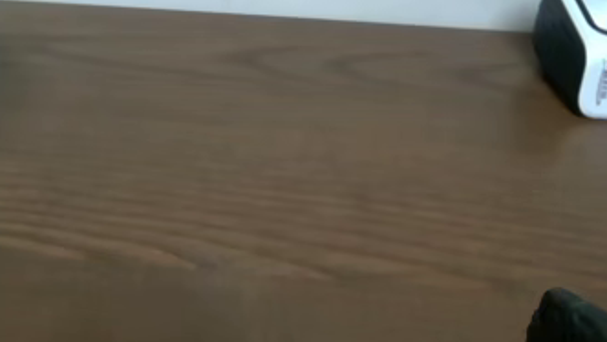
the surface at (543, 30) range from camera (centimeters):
52.5
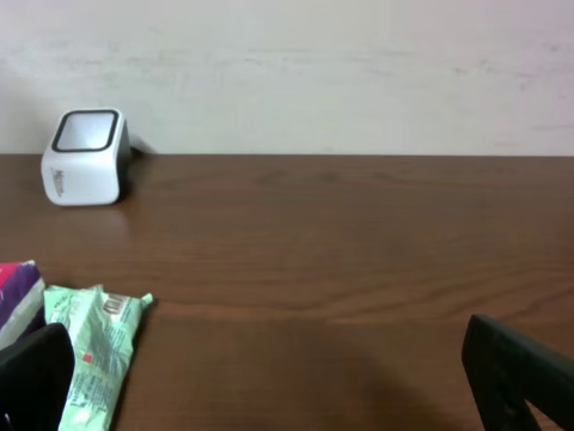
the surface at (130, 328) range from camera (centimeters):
28.0
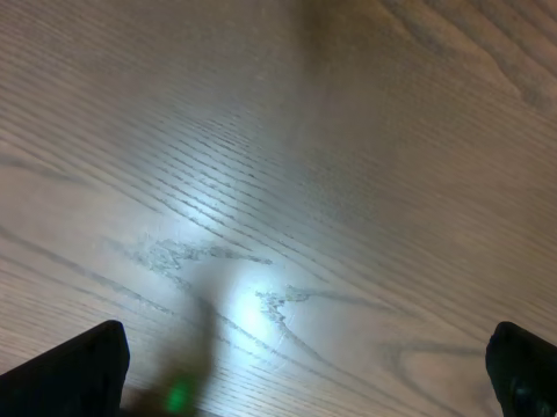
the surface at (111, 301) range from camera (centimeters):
30.9
